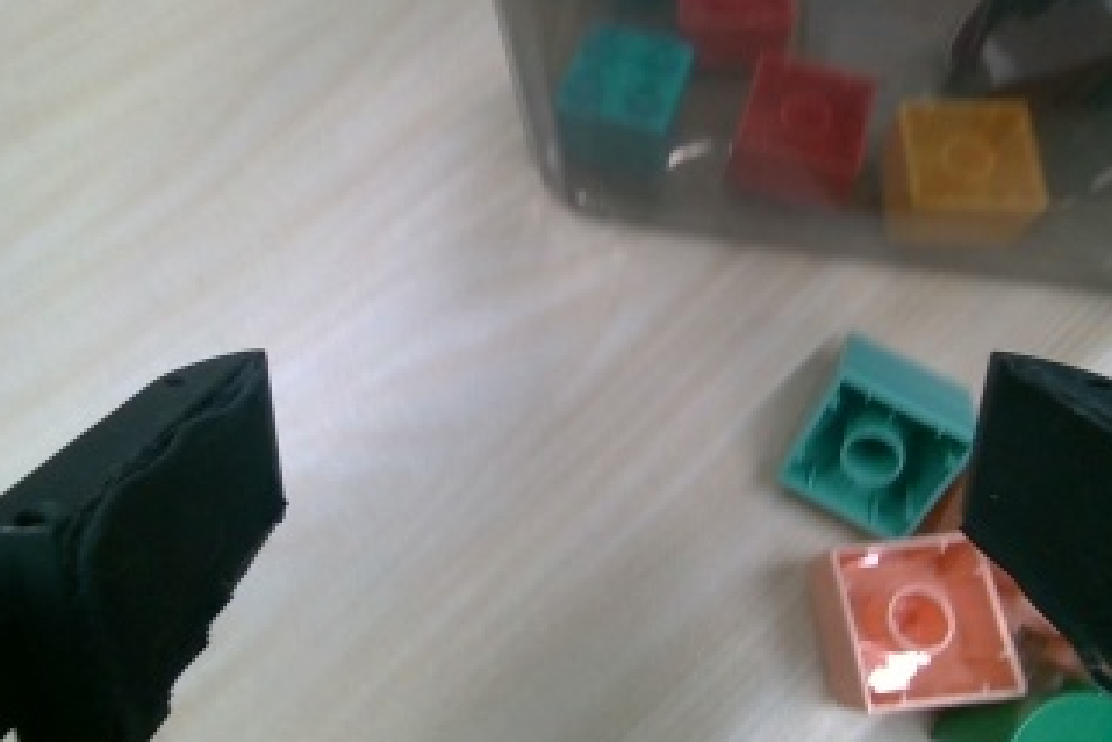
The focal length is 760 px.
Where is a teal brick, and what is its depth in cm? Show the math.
Position in the image: (880, 454)
Edge pixels: (847, 516), (922, 366)
Size in pixels = sqrt((922 - 847)^2 + (516 - 366)^2) = 168 px
Real size: about 4.0 cm
Depth = focal length * real size / size in pixels = 760 * 4.0 / 168 = 18.1 cm
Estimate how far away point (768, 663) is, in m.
0.173
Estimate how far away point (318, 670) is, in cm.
17.6
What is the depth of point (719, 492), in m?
0.187
